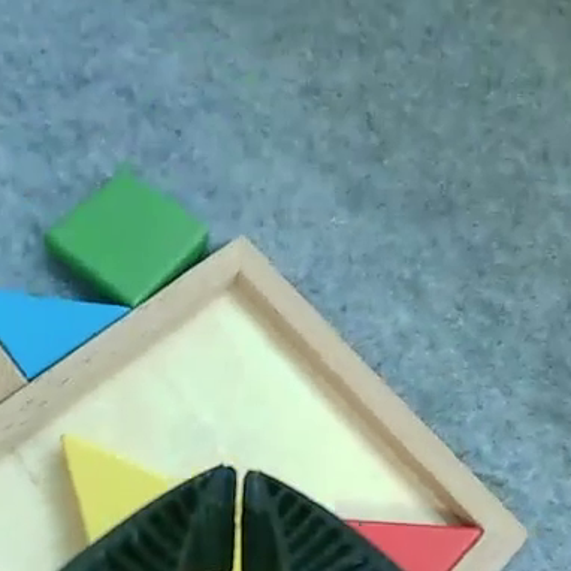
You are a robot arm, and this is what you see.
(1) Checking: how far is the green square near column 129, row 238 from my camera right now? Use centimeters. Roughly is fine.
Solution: 20 cm
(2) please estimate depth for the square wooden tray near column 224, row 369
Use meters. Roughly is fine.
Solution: 0.19 m
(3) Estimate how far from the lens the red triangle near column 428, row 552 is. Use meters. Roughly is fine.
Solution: 0.18 m
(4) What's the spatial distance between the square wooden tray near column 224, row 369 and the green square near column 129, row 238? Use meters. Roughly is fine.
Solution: 0.05 m
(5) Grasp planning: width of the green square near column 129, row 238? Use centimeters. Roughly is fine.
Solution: 3 cm
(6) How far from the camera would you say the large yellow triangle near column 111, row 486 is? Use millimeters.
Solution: 170 mm
